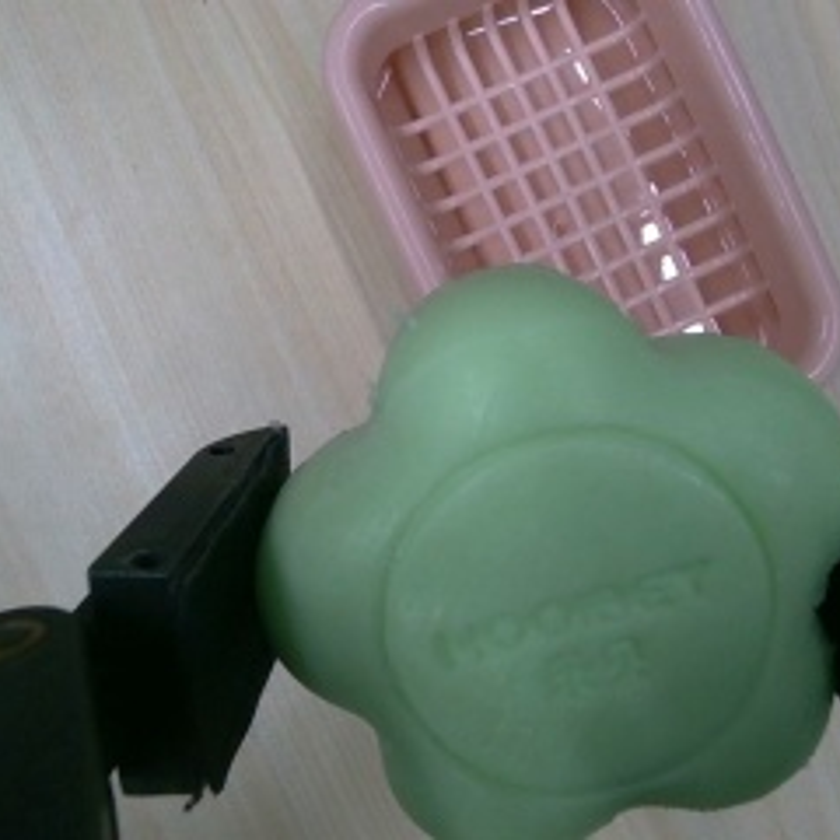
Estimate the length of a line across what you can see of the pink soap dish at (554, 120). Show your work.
Actual span ≈ 9.1 cm
Edge pixels: (376, 189), (796, 189)
Span in the image = 796 - 376 = 420 px
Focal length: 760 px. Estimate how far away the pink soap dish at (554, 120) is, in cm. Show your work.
Depth = focal length * actual span / span in the image = 760 * 9.1 / 420 = 16.5 cm
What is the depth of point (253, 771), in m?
0.196
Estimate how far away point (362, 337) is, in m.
0.194
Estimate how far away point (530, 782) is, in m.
0.072
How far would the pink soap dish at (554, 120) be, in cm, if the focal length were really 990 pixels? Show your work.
Depth = focal length * actual span / span in the image = 990 * 9.1 / 420 = 21.4 cm
